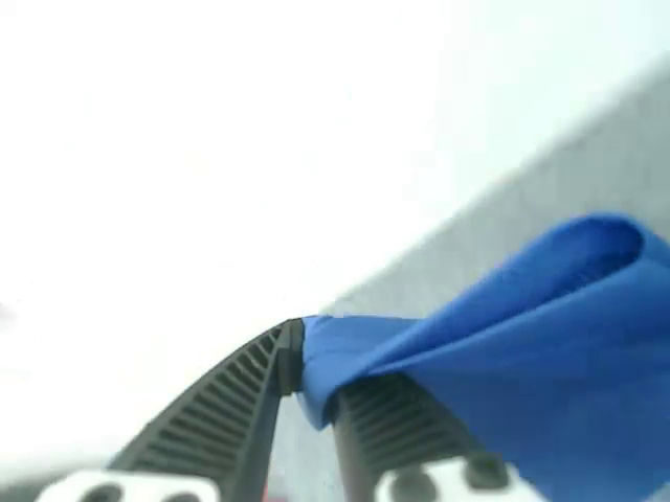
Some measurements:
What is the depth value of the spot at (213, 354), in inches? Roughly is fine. roughly 21 in
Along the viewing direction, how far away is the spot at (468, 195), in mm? roughly 470 mm
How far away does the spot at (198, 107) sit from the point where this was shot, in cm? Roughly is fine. roughly 35 cm
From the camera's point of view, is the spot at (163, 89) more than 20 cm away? yes
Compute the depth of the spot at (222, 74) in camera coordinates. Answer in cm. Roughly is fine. roughly 34 cm
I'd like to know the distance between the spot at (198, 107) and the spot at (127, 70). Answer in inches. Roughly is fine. roughly 2 in
